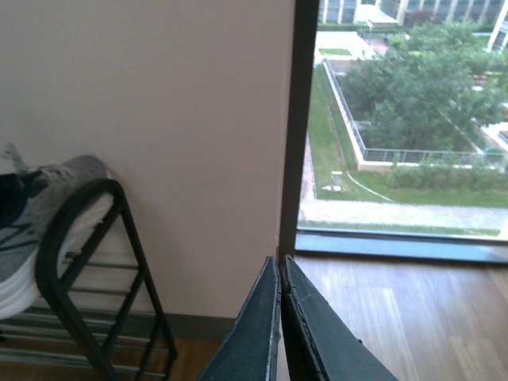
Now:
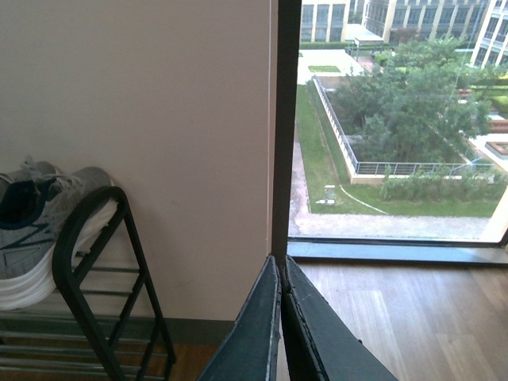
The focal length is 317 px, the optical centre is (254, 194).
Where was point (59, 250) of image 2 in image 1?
[43, 254]
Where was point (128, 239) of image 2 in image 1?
[126, 234]
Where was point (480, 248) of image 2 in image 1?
[498, 246]
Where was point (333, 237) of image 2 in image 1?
[342, 230]
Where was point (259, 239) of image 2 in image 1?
[267, 236]
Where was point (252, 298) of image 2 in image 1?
on the gripper
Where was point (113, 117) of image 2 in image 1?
[107, 103]
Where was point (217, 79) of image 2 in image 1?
[223, 61]
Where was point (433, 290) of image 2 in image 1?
[448, 290]
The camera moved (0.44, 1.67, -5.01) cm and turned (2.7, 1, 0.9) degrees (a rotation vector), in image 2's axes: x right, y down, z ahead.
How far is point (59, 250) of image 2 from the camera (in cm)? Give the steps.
In image 1: (43, 254)
Lens distortion: small
Without the rotation = (43, 254) rotated by (-2.7, -1, -0.9) degrees = (34, 274)
Disparity in x = 34 − 59 = -25 px
Pixels from centre = 34 − 254 = -220 px
Depth = (focal length × move right − pixels from centre × move ahead) / disparity = (317 × 0.44 − (-220) × (-5.01)) / (-25) = (139.48 − 1102.2) / (-25) = -962.72 / (-25) = 38.5 cm
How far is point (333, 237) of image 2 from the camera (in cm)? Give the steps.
In image 1: (342, 230)
Lens distortion: small
Without the rotation = (342, 230) rotated by (-2.7, -1, -0.9) degrees = (337, 244)
Disparity in y = 244 − 237 = 7 px, too small to triangulate
Estimated depth ≈ 121.6 cm
